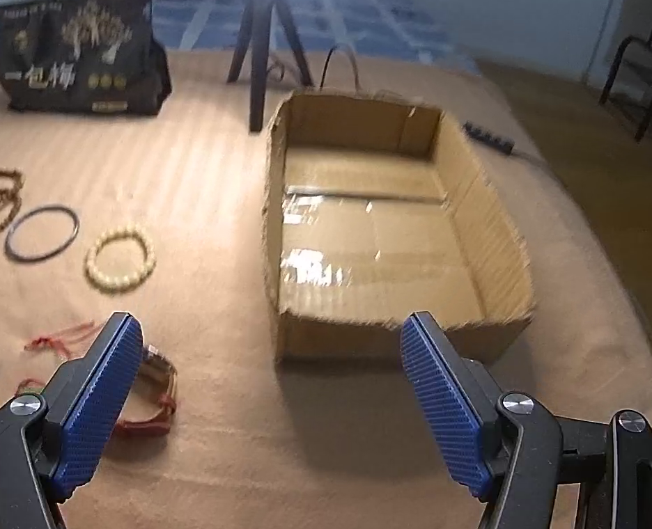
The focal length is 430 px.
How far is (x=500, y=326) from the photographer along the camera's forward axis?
9.42 inches

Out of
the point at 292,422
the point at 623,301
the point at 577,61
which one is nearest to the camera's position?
the point at 292,422

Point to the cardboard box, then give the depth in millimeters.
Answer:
[496,229], 311 millimeters

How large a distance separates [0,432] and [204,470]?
17.9 cm

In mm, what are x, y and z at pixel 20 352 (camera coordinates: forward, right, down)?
(236, -204, 69)

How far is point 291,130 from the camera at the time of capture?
411 mm

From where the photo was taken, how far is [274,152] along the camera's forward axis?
333 millimetres

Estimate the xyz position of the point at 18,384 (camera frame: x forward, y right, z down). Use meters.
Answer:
(0.222, -0.196, 0.088)

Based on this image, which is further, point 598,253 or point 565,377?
point 598,253

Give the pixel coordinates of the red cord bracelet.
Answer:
[58,343]

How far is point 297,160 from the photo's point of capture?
404 millimetres

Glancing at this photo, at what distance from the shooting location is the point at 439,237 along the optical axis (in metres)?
0.36

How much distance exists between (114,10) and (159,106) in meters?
0.13

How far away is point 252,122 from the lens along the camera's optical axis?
0.46 metres

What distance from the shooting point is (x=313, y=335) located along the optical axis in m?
0.23

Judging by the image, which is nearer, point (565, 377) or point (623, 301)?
point (565, 377)

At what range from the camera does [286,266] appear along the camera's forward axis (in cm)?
31.8

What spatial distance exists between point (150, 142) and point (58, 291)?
0.682 ft

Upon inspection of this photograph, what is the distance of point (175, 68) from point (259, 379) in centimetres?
48.0
